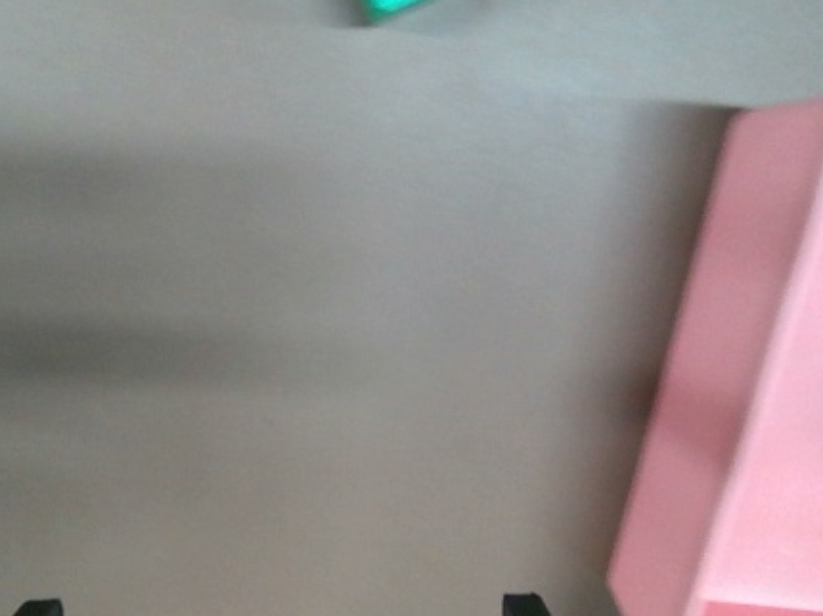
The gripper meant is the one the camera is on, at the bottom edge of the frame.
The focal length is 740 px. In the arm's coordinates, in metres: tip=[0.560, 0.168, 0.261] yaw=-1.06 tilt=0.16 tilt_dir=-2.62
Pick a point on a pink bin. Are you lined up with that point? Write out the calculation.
Pink bin: at (778, 563)
Going straight down, the gripper lands at: (308, 316)
Gap right in the image ≈ 0.301 m
Gap up in the image ≈ -0.174 m
Image right, in the arm's axes = (cos(yaw), sin(yaw)) = (cos(-1.06), sin(-1.06)) = (0.489, -0.872)
Image up, in the arm's axes = (-sin(yaw), cos(yaw)) = (0.872, 0.489)
Move = gap right × image right + gap up × image up = 0.301 × (0.489, -0.872) + (-0.174) × (0.872, 0.489) = (-0.005, -0.348) m
Goal = tip + move = (0.560, 0.168) + (-0.005, -0.348) = (0.555, -0.180) m
Length of the move = √((-0.005)² + (-0.348)²) = 0.348 m
Lined up (within 0.02 m)? 0.348 ≥ 0.02, so no
